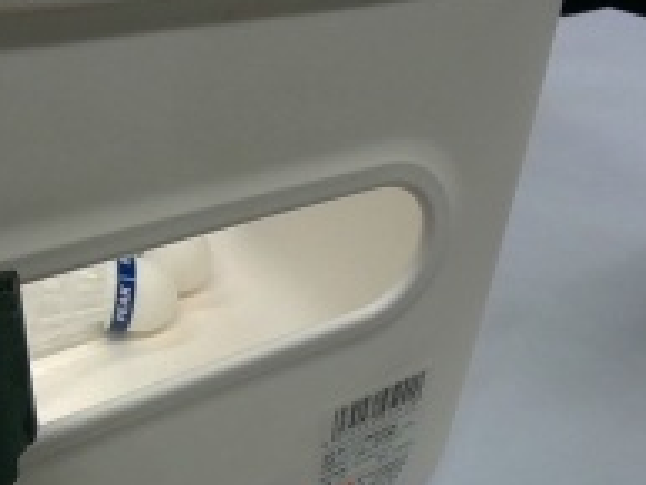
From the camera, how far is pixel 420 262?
13.4 cm

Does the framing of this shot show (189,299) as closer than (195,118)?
No

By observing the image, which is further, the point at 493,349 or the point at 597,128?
the point at 597,128

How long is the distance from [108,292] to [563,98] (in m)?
0.365

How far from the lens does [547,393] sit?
243 millimetres

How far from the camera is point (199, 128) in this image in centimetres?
9.4

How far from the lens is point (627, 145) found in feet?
1.431

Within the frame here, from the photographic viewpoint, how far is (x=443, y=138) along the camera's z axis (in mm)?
122

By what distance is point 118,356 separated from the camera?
23.9 centimetres

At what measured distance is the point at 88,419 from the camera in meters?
0.108

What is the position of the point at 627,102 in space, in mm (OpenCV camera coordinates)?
(208, -96, 502)

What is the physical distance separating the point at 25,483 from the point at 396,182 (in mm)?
74

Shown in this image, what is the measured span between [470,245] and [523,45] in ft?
0.129

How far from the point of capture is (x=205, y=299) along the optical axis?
0.269m

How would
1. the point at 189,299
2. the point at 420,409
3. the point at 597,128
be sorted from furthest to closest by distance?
the point at 597,128 → the point at 189,299 → the point at 420,409

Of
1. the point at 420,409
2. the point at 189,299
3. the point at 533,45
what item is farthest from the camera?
the point at 189,299

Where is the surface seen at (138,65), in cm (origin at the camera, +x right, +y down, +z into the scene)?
(-2.1, -2.1, 8.5)

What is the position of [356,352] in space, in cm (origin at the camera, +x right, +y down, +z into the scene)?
(0.6, 2.1, 13.7)

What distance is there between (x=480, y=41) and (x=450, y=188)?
0.084 ft

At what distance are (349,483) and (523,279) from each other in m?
0.166

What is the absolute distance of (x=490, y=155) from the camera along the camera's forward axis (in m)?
0.132

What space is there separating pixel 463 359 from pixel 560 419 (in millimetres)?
84

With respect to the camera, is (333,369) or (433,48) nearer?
(433,48)
